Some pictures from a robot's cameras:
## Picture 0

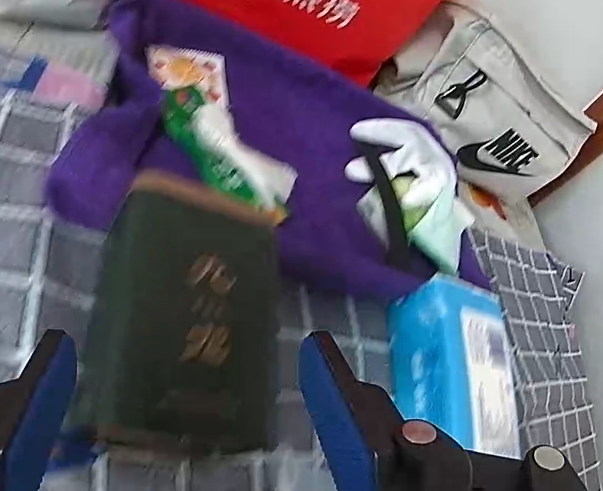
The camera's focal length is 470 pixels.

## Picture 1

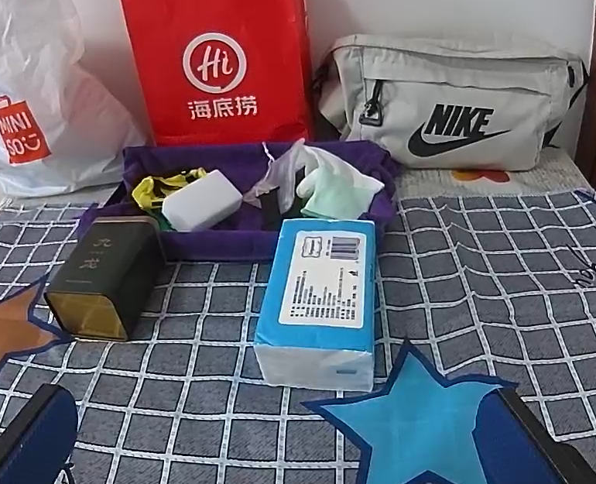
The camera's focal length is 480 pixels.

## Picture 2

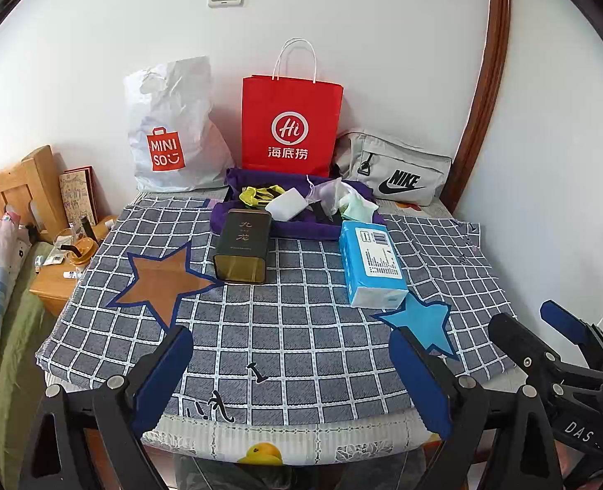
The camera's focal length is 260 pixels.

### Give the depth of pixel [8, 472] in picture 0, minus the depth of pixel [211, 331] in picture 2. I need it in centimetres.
-26.3

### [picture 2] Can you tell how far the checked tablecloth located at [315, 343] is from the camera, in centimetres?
33.5

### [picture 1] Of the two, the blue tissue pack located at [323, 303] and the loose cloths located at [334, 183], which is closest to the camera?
blue tissue pack

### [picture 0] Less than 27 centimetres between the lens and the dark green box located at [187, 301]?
yes

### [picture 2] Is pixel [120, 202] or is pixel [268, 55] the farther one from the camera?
pixel [120, 202]

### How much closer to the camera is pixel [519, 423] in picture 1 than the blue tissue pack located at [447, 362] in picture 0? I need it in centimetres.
20.0

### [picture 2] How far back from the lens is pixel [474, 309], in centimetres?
41.8

